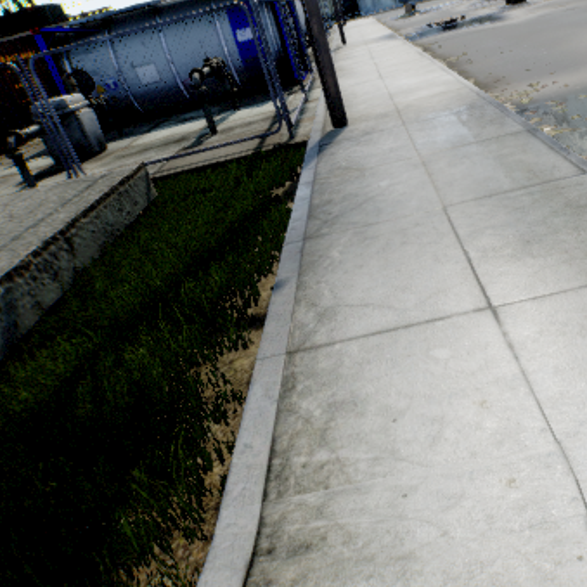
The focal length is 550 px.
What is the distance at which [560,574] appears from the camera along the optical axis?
1799 millimetres

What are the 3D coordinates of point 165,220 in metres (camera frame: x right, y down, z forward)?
(-1.54, -0.91, 7.21)

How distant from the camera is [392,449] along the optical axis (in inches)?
101

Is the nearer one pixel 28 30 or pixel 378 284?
pixel 378 284

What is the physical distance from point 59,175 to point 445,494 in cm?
1186

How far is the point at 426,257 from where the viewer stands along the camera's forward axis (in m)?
4.16

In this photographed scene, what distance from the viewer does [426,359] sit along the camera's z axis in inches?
120

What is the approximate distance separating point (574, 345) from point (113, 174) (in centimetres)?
676

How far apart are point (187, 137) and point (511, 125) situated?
7.79m

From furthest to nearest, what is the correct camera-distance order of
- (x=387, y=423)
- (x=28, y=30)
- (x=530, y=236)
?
(x=28, y=30), (x=530, y=236), (x=387, y=423)

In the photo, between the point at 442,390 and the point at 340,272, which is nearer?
the point at 442,390

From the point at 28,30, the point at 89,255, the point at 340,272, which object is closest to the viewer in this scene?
the point at 340,272

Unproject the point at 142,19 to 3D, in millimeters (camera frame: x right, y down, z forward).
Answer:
(-4133, -7746, 16336)

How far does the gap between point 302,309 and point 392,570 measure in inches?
87.1

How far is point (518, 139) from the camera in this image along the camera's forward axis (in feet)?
19.9

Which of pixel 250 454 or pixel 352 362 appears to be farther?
pixel 352 362

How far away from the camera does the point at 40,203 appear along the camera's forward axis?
744cm

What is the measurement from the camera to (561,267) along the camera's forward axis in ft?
11.3

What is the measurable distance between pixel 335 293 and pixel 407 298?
606mm

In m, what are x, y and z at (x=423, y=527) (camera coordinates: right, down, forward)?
(0.52, 0.92, 2.15)

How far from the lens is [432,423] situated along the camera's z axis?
2617 mm

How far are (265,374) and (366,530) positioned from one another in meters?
1.37

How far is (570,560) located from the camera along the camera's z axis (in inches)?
71.8
